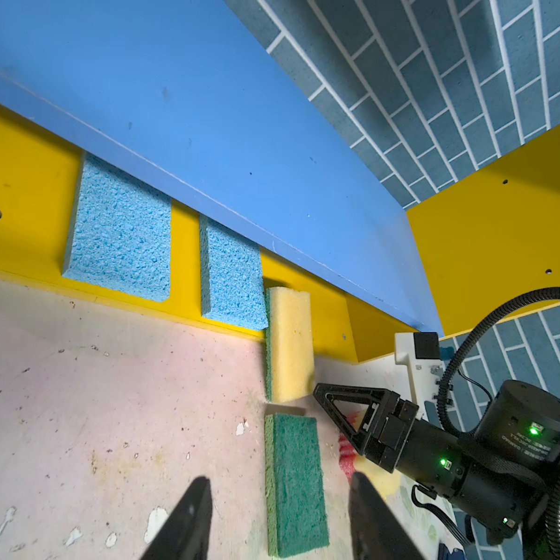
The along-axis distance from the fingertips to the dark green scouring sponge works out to 0.15m.
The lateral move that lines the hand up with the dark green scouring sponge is 0.02m to the right.
